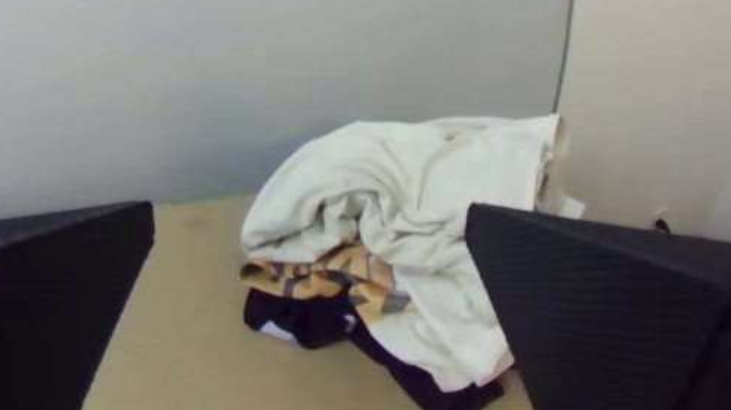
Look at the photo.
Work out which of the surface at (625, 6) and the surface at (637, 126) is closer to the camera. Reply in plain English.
The surface at (625, 6) is nearer.

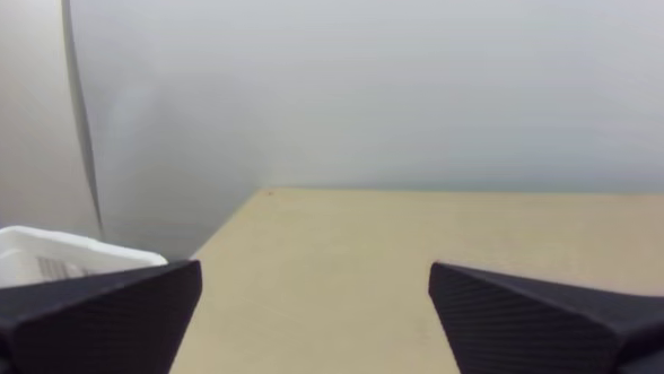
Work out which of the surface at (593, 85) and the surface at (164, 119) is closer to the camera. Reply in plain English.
The surface at (593, 85) is nearer.

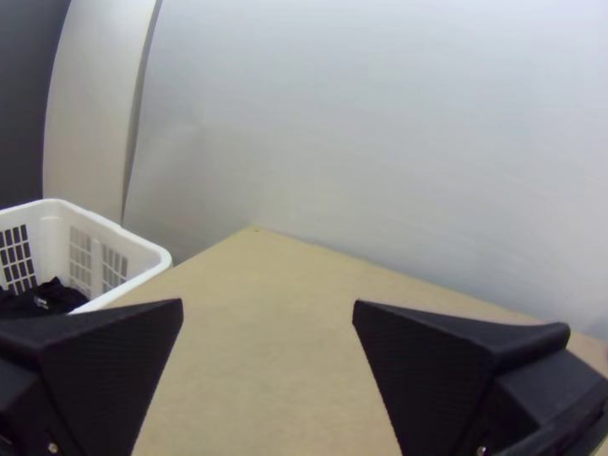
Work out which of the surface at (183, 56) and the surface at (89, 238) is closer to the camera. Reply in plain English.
The surface at (89, 238) is nearer.

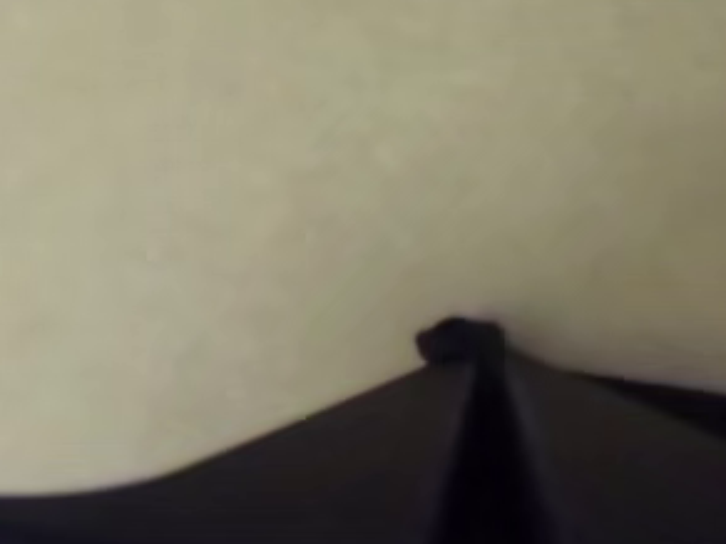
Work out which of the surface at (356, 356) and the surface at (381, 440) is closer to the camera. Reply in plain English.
The surface at (381, 440) is nearer.

